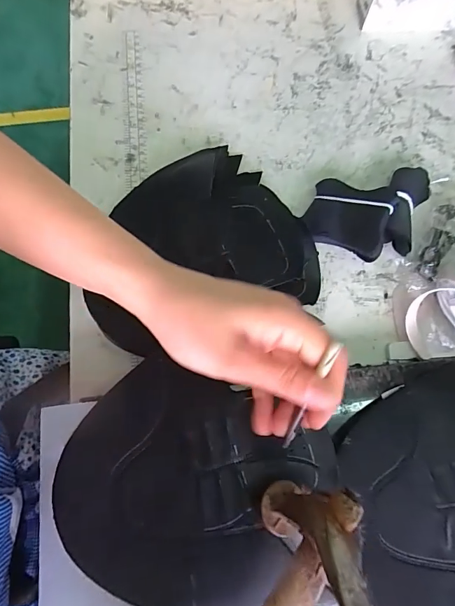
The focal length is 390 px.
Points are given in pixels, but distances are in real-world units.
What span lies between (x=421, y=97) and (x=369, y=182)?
0.13 meters

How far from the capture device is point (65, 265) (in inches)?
10.02

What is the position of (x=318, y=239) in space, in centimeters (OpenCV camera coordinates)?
(8.6, -6.0, 37.0)

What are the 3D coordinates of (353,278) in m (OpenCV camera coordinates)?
(0.120, -0.024, 0.370)

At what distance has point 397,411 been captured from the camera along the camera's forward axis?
309 millimetres

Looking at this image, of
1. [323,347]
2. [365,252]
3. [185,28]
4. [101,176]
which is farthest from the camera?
[185,28]

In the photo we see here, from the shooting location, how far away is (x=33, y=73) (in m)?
1.41

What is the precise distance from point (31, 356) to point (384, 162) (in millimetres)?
434

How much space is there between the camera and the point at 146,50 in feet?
1.40

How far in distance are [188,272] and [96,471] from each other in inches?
6.03

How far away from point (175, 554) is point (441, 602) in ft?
0.62

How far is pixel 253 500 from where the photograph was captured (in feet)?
0.87

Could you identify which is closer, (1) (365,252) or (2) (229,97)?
(1) (365,252)

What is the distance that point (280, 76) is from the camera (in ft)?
1.40

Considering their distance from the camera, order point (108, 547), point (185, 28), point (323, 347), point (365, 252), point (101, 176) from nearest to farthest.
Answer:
point (323, 347) → point (108, 547) → point (365, 252) → point (101, 176) → point (185, 28)

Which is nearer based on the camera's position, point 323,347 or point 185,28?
point 323,347

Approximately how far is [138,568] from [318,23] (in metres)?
0.55

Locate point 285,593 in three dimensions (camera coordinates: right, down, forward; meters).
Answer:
(0.028, 0.139, 0.187)

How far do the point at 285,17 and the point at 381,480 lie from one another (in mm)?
488

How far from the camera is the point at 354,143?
410mm

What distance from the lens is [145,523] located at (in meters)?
0.26

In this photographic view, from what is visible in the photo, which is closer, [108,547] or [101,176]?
[108,547]

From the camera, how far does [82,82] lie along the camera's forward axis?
41.6 centimetres
